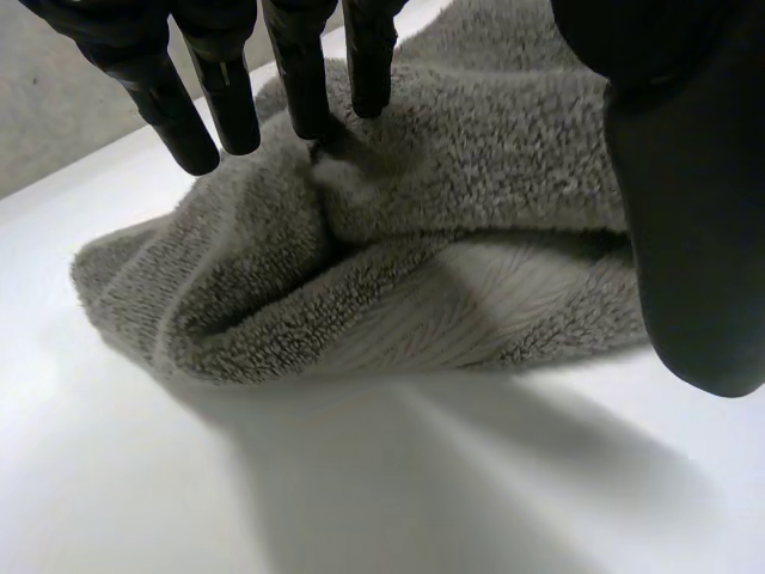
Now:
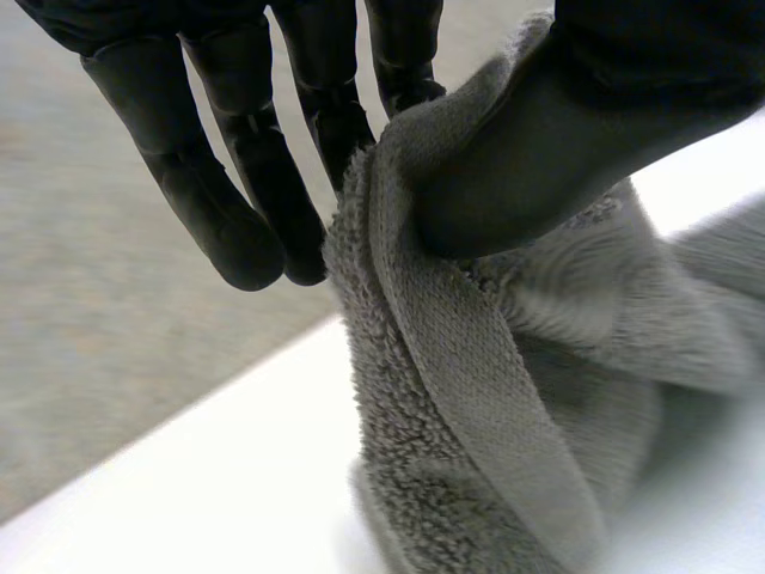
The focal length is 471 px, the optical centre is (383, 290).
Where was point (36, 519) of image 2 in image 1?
out of view
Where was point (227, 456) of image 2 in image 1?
[105, 192]
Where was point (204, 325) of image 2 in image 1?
[69, 78]
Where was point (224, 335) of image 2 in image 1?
[94, 93]
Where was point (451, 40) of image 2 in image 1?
out of view
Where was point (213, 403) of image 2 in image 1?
[88, 162]
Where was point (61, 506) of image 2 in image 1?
out of view
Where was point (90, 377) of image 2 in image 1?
out of view
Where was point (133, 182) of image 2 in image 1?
out of view
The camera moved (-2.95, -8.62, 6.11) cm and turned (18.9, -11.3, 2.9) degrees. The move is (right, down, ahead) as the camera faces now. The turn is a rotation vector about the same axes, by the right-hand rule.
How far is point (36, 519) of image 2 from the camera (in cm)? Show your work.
Same point in image 1: out of view, so can't triangulate
Depth by eye ≈ 54.0 cm
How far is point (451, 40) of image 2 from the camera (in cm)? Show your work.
Same point in image 1: out of view, so can't triangulate
Depth by eye ≈ 78.1 cm
